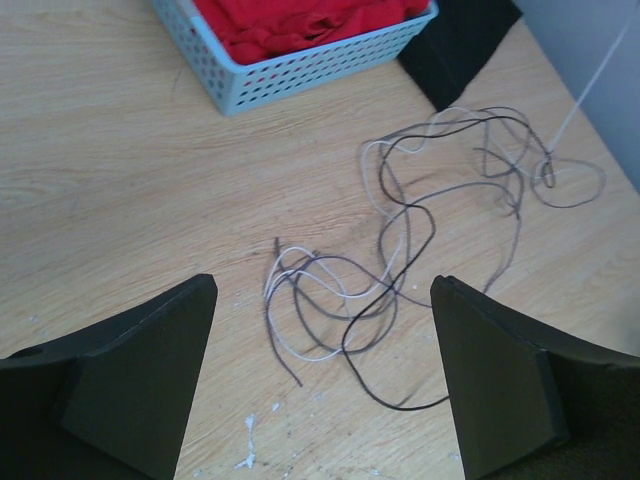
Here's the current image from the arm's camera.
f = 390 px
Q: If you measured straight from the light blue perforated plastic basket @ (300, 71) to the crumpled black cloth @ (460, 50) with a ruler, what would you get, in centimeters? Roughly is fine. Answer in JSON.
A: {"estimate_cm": 30}
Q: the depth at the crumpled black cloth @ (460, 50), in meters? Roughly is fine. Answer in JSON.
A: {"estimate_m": 0.57}
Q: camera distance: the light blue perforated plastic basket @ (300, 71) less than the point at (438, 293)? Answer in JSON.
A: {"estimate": false}
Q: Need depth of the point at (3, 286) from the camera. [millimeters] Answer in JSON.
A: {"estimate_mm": 290}
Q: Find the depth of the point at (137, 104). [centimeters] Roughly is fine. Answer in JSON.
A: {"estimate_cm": 38}
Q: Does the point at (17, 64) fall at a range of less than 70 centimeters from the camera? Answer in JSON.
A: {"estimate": true}
